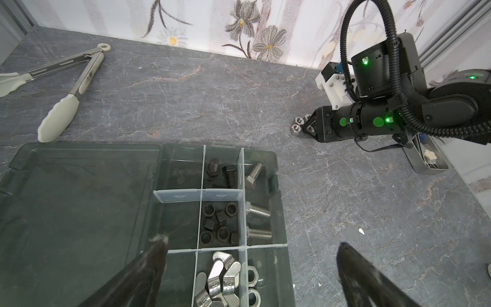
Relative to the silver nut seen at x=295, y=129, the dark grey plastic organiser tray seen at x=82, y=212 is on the left in the image.
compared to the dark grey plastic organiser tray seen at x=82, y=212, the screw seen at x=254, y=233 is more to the right in this shot.
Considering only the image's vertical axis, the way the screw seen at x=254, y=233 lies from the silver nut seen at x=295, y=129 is down.
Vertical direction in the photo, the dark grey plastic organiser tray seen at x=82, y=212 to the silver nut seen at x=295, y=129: up.
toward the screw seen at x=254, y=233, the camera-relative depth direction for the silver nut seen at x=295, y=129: closer
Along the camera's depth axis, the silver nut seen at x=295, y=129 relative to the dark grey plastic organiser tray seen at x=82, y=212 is farther.
